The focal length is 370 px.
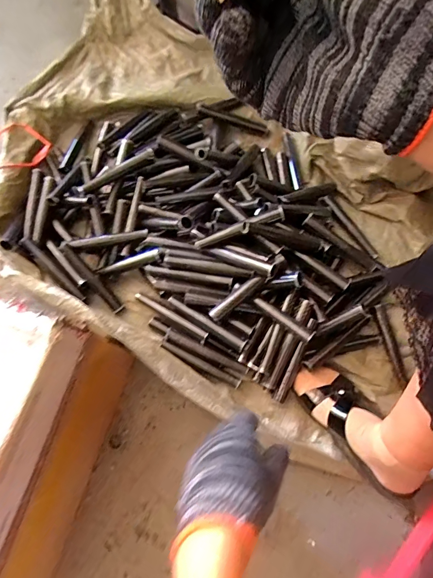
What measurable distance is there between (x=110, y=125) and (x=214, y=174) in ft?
0.876

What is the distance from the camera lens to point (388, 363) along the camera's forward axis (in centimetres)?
63.8

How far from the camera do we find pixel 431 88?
6.07 inches

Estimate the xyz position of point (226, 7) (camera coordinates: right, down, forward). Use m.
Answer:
(0.005, -0.128, 0.170)

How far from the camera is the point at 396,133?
0.169 m

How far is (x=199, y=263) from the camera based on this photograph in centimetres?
63.1

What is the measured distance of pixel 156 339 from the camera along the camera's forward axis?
65.5 cm

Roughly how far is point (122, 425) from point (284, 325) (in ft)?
1.032

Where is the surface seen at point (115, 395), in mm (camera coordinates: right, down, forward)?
(-166, 175, 616)

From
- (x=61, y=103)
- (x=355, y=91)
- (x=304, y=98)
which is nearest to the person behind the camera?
(x=355, y=91)

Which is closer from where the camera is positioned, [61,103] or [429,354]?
[429,354]

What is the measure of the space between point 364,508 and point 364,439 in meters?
0.150

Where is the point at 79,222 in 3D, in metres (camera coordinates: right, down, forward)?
(-0.270, -0.130, 0.736)

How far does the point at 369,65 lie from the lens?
0.524 feet

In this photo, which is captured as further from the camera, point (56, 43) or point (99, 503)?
point (56, 43)

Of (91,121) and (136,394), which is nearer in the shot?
(136,394)

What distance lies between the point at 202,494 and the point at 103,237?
0.487 meters

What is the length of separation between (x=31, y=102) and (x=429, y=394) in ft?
2.735

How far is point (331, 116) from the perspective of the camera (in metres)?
0.181

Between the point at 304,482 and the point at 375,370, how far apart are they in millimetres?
215

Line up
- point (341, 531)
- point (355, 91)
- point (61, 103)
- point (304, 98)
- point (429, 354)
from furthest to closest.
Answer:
point (61, 103) > point (341, 531) > point (429, 354) > point (304, 98) > point (355, 91)

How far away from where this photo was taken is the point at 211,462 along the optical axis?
30.1 centimetres

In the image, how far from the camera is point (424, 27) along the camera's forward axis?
14.6cm
